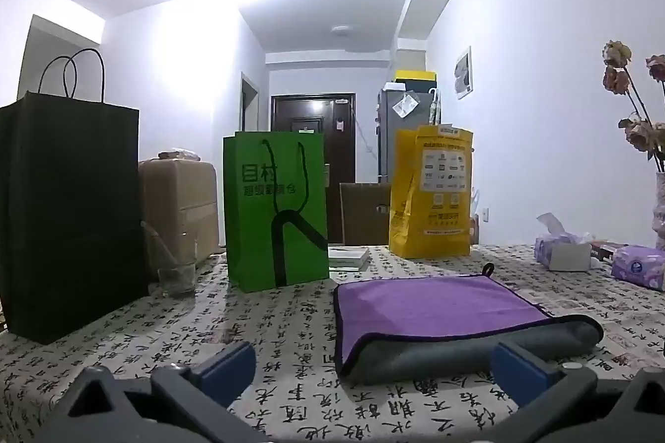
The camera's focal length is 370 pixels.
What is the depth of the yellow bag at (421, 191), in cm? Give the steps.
Actual size ≈ 19.1 cm
Endpoints: (391, 191), (470, 193)
Apparent size = √((470 - 391)² + (193 - 191)²) = 79 px
Distance from the camera = focal length · actual size / apparent size = 370 · 19.1 / 79 = 89.5 cm
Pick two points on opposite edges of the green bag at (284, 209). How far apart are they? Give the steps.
Actual size ≈ 18.1 cm
Endpoints: (224, 212), (325, 208)
Apparent size = √((325 - 224)² + (212 - 208)²) = 101 px
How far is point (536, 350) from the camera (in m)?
0.350
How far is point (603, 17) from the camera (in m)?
0.916
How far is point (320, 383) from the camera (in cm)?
32.6
